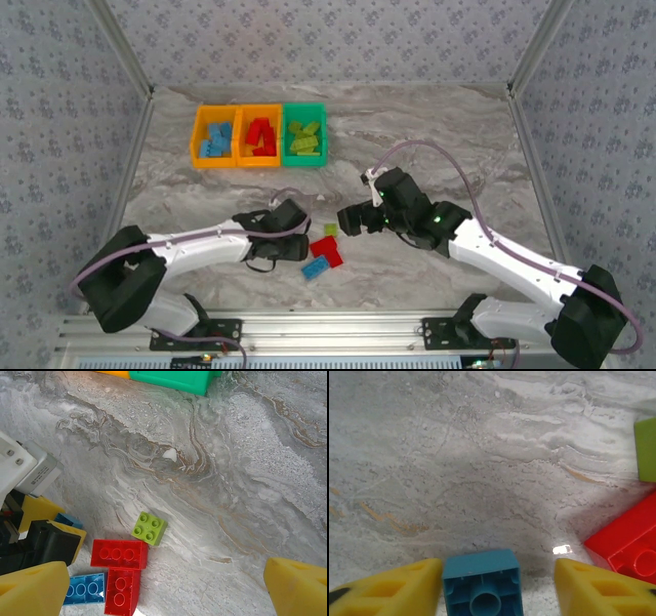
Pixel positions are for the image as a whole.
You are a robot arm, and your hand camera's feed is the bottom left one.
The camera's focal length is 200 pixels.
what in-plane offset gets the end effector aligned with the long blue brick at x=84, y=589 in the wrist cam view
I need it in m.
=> Left by 0.094m and down by 0.129m.
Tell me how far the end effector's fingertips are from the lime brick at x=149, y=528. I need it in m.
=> Around 0.142m.
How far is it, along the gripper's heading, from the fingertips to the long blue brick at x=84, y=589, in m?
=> Around 0.094m.
